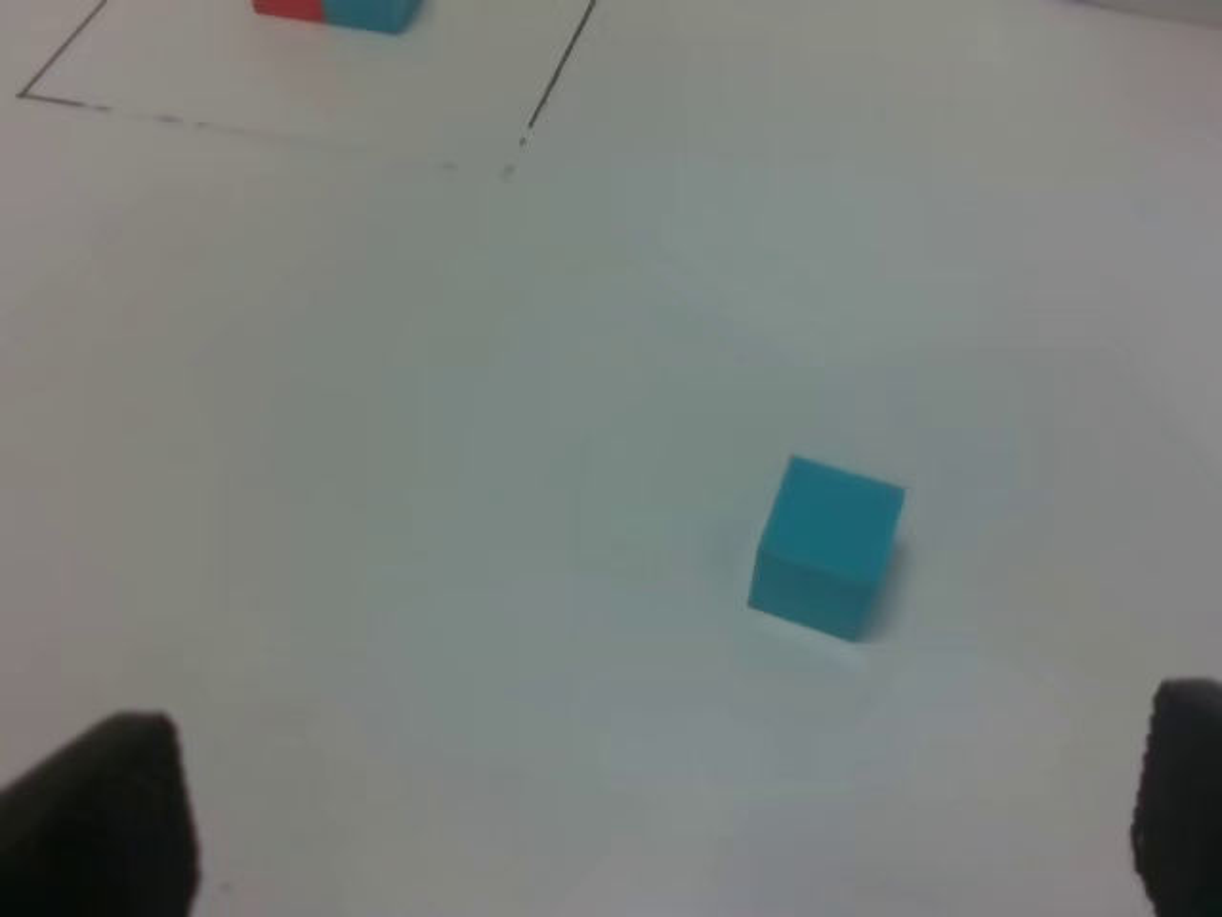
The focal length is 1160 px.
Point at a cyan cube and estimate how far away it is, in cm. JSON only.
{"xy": [825, 553], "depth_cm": 39.8}
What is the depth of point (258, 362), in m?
0.509
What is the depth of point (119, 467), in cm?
47.0
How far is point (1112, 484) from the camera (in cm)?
47.6
